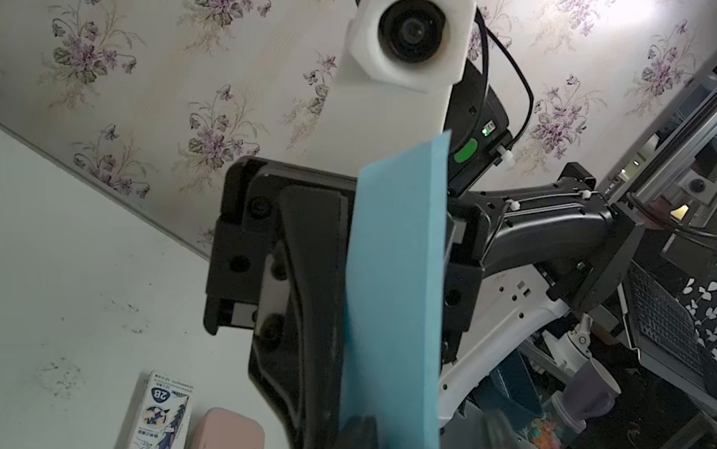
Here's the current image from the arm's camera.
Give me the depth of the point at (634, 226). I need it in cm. 41.5 cm.
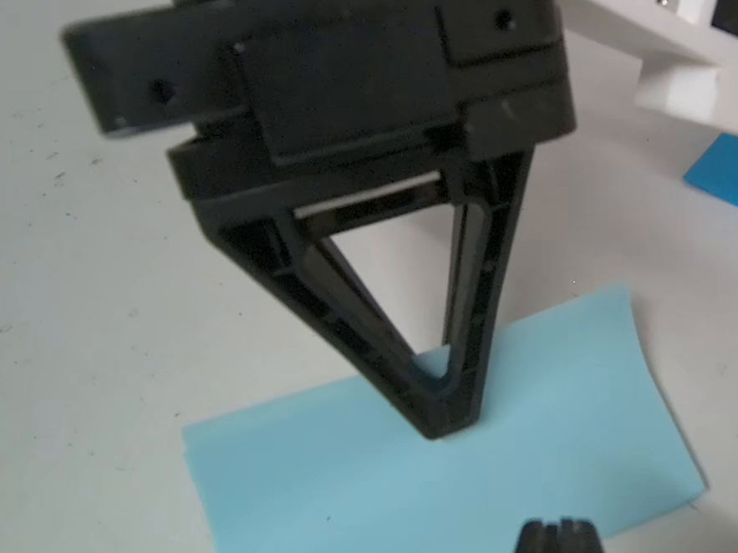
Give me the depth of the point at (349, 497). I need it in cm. 16.5 cm.
